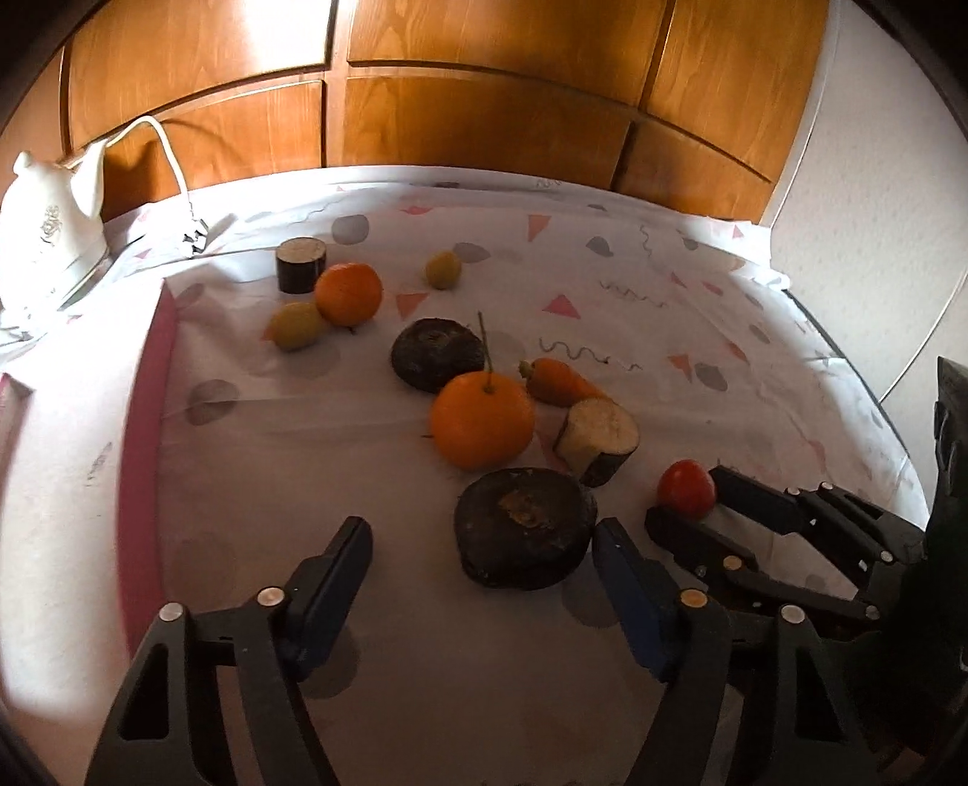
### Seen from the camera, does reaching the red tomato at <687, 490> from its right put the hand between the dark round fruit at <522, 525> and the red tomato at <687, 490>?
no

### Pushed sideways the long way to the frame's border, which border does the red tomato at <687, 490> hit, left or right?
left

